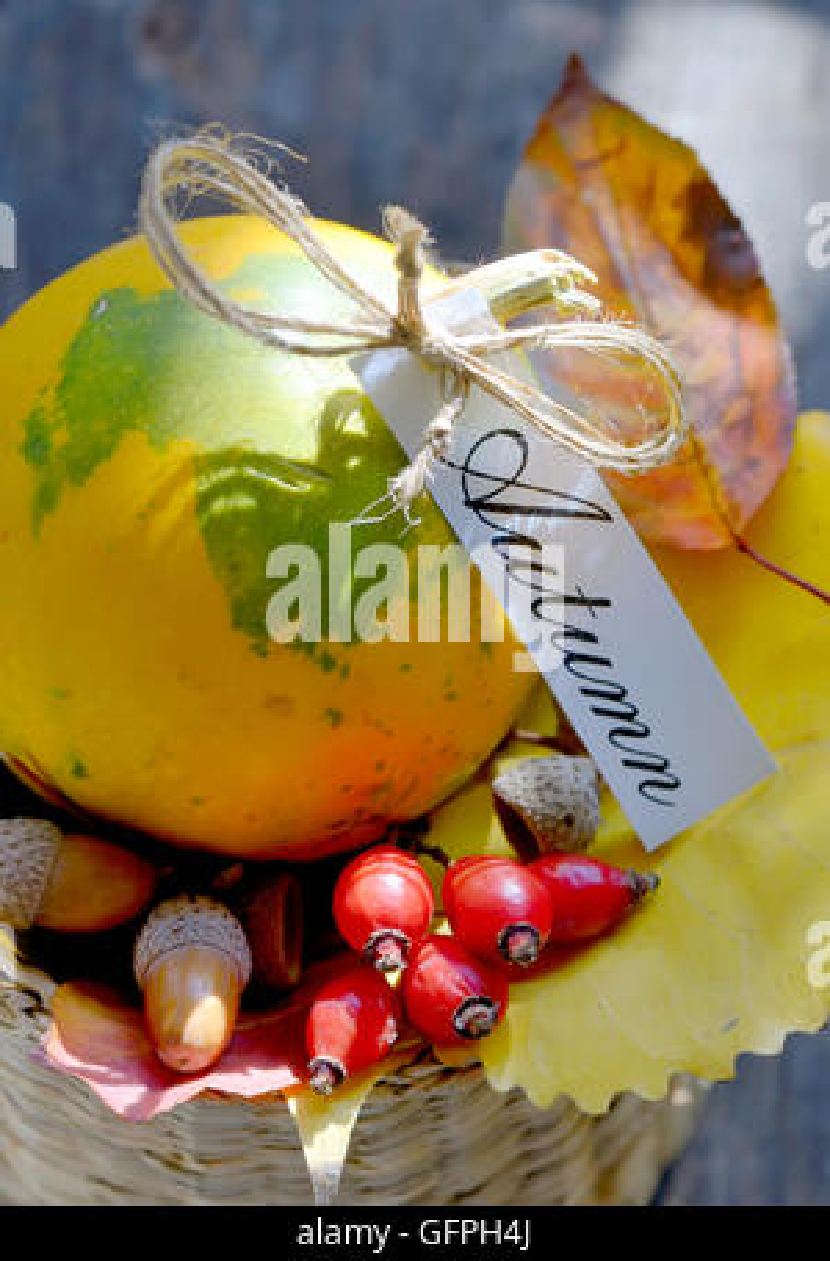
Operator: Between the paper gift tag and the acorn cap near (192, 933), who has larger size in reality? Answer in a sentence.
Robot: bigger is the paper gift tag
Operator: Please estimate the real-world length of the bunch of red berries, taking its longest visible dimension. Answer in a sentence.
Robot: It's about 5.0 cm long.
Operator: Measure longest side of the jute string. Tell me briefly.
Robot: 7.8 cm end to end.
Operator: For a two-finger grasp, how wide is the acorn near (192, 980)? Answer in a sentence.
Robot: It's about 1.5 cm across.
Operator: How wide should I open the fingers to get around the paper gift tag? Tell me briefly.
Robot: 2.1 cm wide.
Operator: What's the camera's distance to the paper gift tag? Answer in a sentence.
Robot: It's 32.7 cm away.
